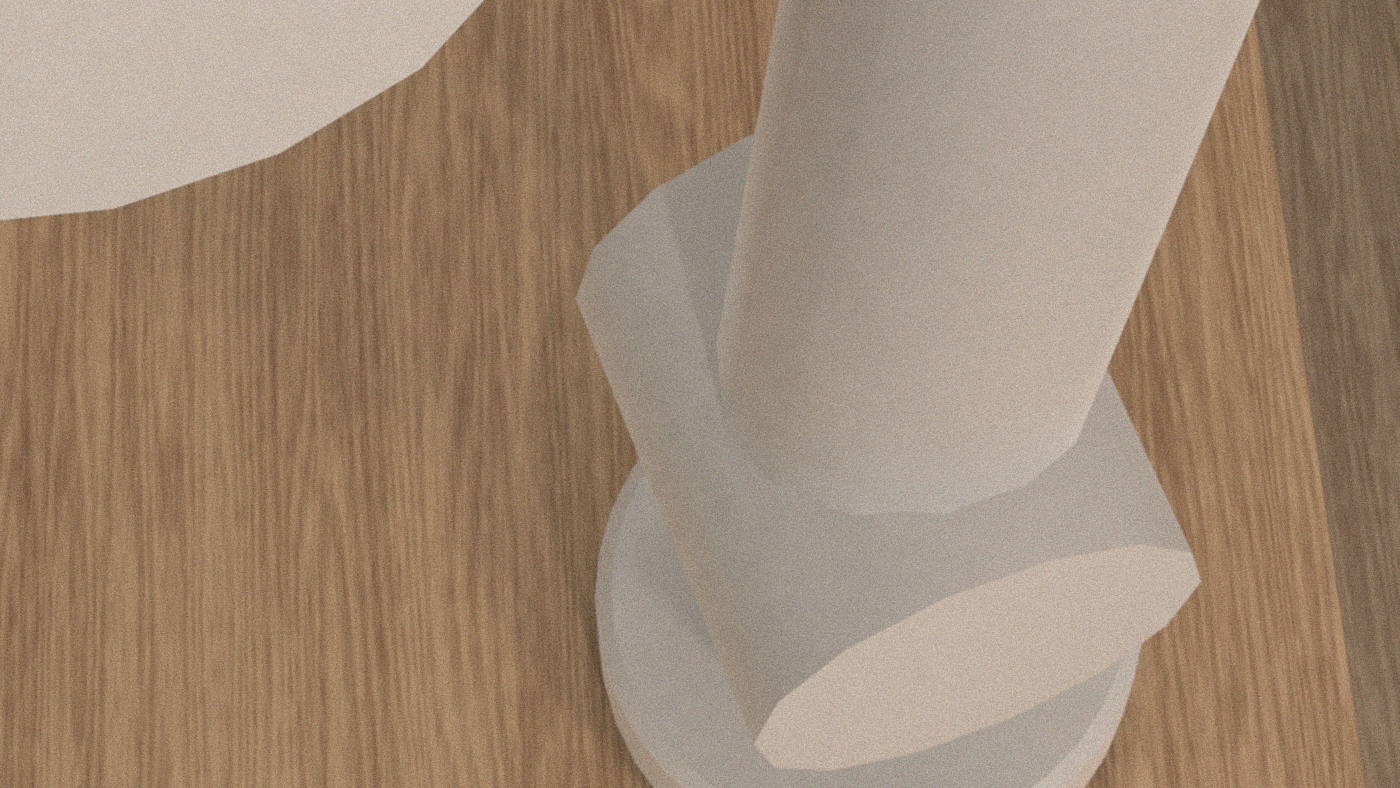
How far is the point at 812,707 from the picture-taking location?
0.714 metres

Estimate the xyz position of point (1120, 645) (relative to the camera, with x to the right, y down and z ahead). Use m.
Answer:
(0.090, 0.054, 0.756)

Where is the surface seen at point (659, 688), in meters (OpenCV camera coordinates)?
(-0.009, 0.069, 0.825)

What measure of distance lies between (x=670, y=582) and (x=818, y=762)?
0.317 feet

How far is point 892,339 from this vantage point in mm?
625

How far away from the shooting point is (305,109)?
445mm

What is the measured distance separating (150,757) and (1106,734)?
231mm

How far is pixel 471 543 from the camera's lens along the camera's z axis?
0.877 meters

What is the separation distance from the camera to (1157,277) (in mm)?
903

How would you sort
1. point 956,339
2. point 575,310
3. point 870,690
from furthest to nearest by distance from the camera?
point 575,310, point 870,690, point 956,339

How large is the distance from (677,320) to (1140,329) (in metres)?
0.209

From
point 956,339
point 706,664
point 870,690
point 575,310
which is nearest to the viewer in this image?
point 956,339

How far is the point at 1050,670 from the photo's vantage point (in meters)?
0.753

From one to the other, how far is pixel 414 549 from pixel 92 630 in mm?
81

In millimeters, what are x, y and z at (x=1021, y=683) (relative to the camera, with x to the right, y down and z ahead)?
(69, 62, 754)

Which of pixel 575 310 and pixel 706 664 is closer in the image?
pixel 706 664

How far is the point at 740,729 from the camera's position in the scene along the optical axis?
32.30 inches

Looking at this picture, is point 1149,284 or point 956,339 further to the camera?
point 1149,284

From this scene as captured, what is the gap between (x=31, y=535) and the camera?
2.887 feet

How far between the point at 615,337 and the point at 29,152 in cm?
32.1

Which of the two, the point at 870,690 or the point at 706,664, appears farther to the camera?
the point at 706,664

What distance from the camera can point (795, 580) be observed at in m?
0.699

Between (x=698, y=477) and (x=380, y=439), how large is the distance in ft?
0.615
